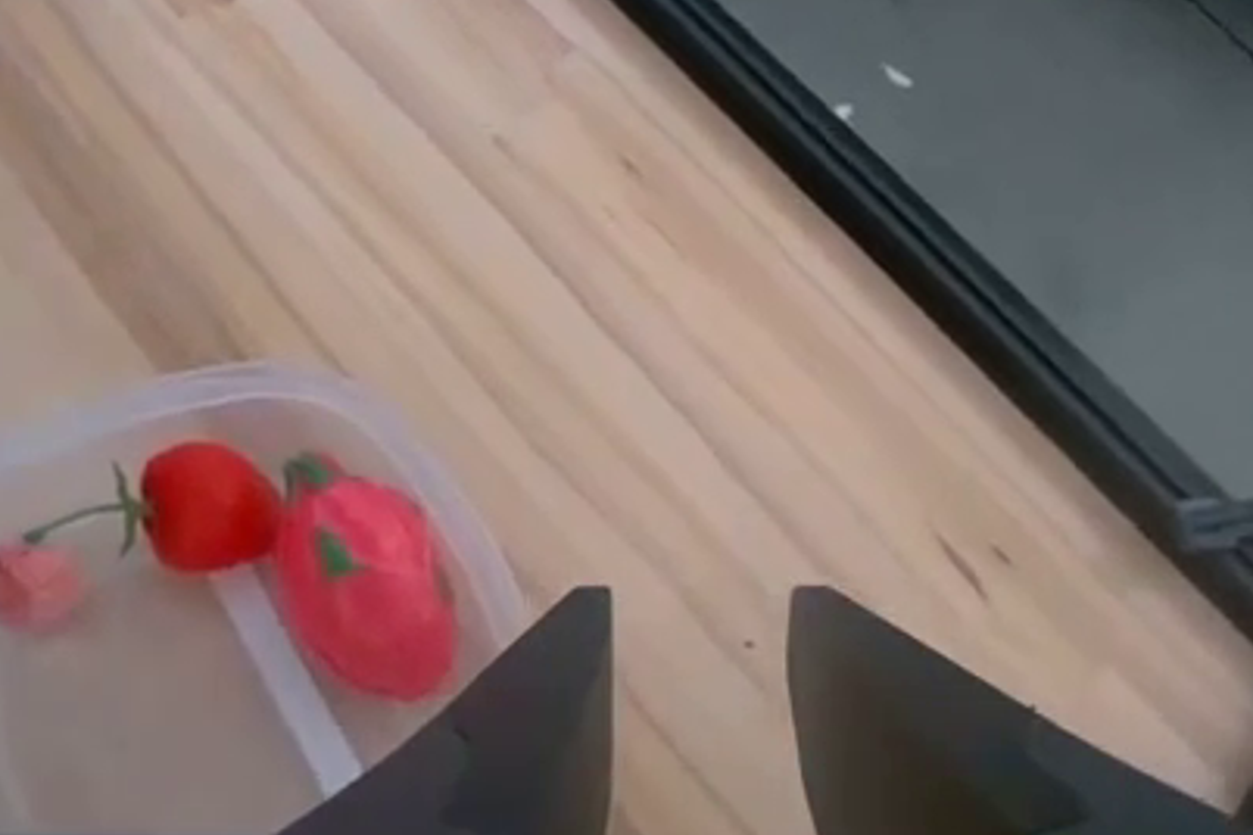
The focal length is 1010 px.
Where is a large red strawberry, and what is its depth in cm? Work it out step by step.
Position in the image: (366, 596)
Endpoints: (338, 467), (389, 696)
Apparent size = √((389 − 338)² + (696 − 467)²) = 235 px
Real size ≈ 6.7 cm
Distance = focal length × real size ÷ apparent size = 1010 × 6.7 ÷ 235 = 28.8 cm
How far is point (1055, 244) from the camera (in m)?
1.823
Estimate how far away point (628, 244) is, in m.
0.423
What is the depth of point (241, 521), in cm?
29.4
